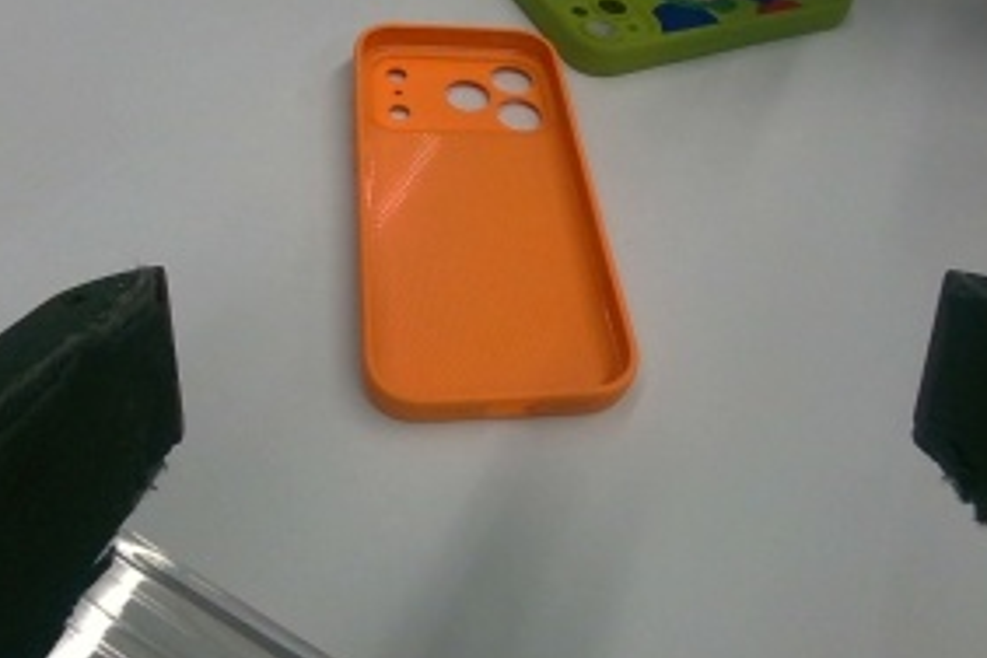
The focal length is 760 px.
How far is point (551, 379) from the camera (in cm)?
21.0
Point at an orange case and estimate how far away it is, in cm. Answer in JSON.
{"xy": [491, 299], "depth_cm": 22.4}
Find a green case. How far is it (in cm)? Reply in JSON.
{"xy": [642, 1], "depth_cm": 32.2}
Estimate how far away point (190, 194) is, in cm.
23.8
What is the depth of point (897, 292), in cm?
25.2
